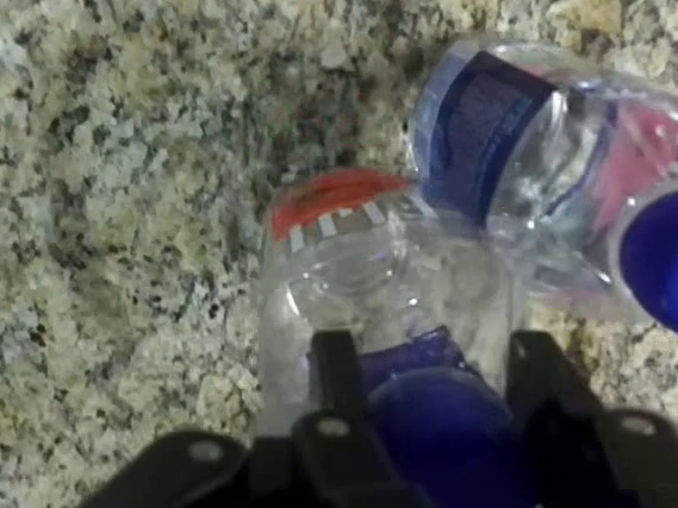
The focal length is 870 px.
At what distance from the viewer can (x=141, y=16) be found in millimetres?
328

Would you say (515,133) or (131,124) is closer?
(515,133)

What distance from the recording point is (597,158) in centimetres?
22.0

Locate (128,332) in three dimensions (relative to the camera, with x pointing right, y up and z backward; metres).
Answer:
(-0.091, -0.034, -0.371)

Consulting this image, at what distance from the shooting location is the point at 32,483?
39.0 centimetres

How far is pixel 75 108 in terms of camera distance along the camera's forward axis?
33.7cm

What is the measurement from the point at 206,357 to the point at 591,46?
7.95 inches

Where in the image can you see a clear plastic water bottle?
[390, 265]

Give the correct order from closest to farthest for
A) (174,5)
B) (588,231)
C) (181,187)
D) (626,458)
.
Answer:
1. (626,458)
2. (588,231)
3. (174,5)
4. (181,187)

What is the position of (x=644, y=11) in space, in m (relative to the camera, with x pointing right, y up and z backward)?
(0.116, 0.093, -0.351)

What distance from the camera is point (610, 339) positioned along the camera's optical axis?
0.399 metres

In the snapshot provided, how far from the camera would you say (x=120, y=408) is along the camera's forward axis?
1.256 feet

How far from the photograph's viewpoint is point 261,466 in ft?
0.408

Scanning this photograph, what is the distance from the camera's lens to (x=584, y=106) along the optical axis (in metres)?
0.229

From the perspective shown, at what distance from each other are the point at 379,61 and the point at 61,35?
4.76 inches

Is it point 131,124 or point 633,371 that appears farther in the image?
point 633,371

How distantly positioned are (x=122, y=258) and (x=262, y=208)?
6.2 centimetres

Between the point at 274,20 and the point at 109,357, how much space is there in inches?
6.22
